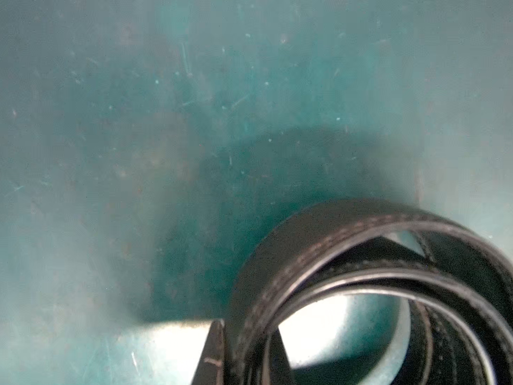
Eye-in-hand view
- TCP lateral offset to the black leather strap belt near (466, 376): 0.097 m right
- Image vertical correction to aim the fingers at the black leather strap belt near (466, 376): down
